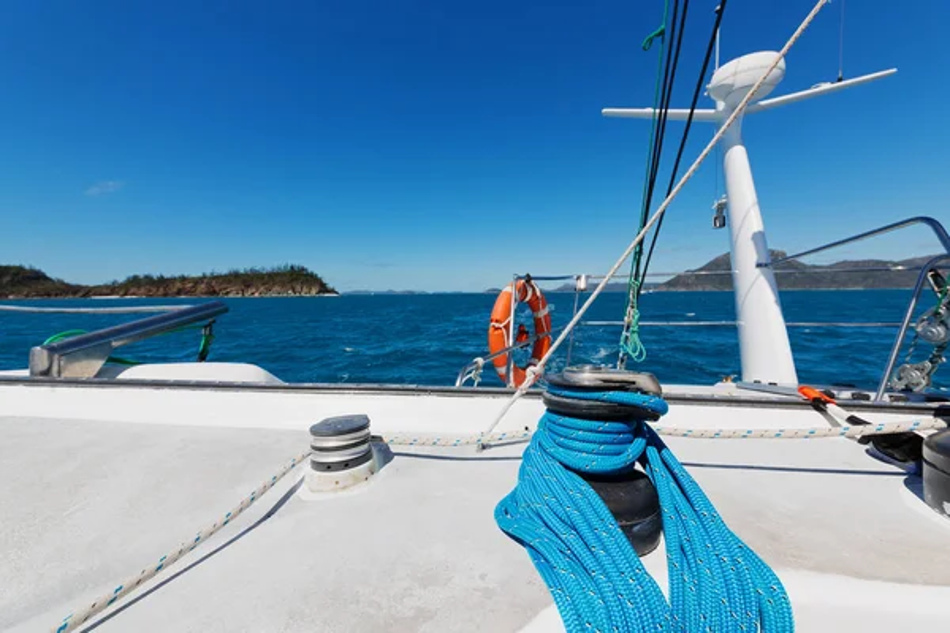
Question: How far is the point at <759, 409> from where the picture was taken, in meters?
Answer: 1.588 meters.

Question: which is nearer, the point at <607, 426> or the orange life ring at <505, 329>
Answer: The point at <607, 426>.

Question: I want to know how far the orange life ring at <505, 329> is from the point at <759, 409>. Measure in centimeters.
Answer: 177.4 centimeters.

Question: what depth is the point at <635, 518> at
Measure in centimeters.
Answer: 102.6 centimeters.

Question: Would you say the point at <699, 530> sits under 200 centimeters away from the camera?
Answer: Yes.

